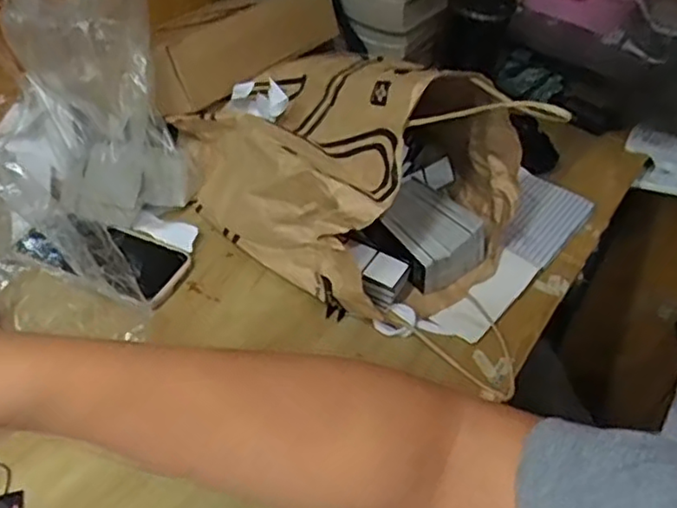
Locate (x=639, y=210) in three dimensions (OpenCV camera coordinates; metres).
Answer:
(0.488, -0.071, 1.056)

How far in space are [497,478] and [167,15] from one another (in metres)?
0.79

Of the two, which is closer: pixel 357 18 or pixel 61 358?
pixel 61 358

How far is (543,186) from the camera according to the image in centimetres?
77.0

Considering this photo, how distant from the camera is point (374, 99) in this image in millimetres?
533

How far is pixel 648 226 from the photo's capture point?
3.554ft

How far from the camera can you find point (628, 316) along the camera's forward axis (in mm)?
1280

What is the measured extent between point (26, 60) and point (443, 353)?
0.45 m

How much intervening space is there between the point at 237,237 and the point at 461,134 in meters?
0.24

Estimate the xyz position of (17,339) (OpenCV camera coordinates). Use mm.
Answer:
(-113, 30, 229)

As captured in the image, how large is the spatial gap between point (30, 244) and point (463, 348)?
0.37 m

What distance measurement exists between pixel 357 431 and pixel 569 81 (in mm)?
823

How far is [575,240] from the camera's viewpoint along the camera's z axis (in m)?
0.71

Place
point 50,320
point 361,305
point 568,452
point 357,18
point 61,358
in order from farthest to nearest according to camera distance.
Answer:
point 357,18
point 361,305
point 50,320
point 568,452
point 61,358

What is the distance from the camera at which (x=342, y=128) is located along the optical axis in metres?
0.57

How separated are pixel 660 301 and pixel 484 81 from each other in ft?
2.93

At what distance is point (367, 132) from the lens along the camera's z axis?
1.766 ft

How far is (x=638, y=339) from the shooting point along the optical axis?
131.1cm

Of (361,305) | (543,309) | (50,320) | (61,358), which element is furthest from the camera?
(543,309)

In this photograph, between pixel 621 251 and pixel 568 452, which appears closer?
pixel 568 452

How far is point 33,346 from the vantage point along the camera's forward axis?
9.02 inches

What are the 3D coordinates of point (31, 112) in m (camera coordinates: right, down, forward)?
(-0.316, -0.146, 0.671)

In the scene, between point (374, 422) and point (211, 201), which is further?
point (211, 201)
